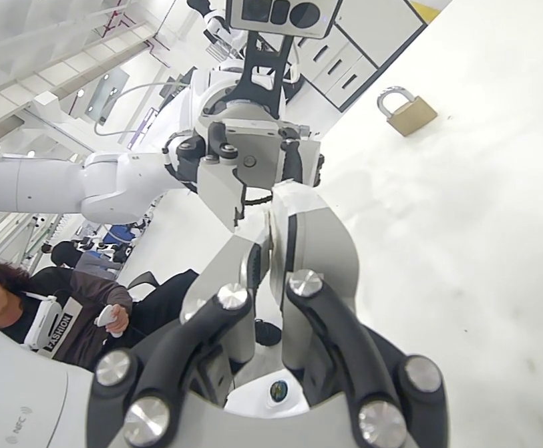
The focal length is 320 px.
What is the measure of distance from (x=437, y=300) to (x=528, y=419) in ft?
0.302

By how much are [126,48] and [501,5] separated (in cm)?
676.4

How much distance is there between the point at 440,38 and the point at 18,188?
0.639 m

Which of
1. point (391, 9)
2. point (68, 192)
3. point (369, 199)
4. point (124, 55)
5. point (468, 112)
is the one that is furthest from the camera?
point (124, 55)

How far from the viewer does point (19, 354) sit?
0.394 meters

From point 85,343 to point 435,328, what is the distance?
143.9 centimetres

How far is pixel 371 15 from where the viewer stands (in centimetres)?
203.9

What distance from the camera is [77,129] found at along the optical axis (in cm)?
474.9

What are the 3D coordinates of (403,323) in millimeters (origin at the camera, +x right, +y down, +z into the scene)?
(106, 80, 261)

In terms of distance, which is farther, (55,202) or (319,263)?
(55,202)

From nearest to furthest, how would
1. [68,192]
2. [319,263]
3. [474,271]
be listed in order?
[319,263] → [474,271] → [68,192]

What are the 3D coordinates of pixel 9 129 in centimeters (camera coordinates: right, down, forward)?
(-391.8, -141.1, 428.9)

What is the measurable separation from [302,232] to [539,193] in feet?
0.720

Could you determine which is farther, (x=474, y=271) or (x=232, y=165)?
(x=474, y=271)

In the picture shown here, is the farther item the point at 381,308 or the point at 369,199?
the point at 369,199

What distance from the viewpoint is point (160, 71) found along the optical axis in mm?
5943

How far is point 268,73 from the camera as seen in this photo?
261 mm

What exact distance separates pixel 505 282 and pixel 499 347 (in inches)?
1.71

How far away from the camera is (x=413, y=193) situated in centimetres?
32.6

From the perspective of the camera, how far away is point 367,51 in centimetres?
217.9

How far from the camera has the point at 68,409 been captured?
0.386 metres

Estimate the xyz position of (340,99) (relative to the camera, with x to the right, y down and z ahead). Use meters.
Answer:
(0.524, -0.934, 2.375)

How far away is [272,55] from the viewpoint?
237 mm
